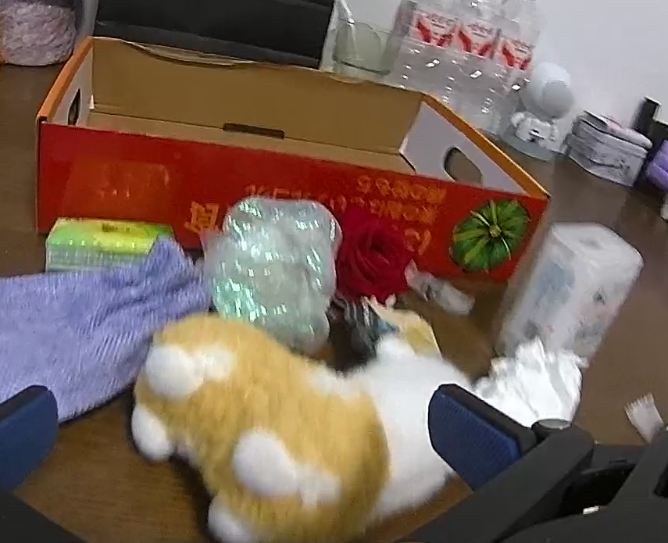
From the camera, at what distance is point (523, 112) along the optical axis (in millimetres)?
788

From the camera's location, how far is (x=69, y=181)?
0.29 metres

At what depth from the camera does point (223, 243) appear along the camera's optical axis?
265 millimetres

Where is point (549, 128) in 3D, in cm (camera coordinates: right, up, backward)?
(31.9, 20.2, -79.2)

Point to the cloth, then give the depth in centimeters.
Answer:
[44,326], 22.0 centimeters

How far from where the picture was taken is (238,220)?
270mm

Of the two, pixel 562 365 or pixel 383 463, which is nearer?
pixel 383 463

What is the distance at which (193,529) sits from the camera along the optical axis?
18.9 cm

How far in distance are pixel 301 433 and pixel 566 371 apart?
167 millimetres

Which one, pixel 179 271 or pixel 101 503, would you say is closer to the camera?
pixel 101 503

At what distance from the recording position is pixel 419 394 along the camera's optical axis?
21.0 centimetres

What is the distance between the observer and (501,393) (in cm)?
26.1

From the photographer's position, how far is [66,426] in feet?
0.68

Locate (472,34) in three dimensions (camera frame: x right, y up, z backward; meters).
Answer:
(0.187, 0.300, -0.697)

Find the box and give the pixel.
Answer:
[246, 186]

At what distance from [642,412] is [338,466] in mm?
243

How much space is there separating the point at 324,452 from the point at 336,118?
43.2cm

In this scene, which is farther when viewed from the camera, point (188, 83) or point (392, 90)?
point (392, 90)

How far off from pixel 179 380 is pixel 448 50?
64.2 centimetres
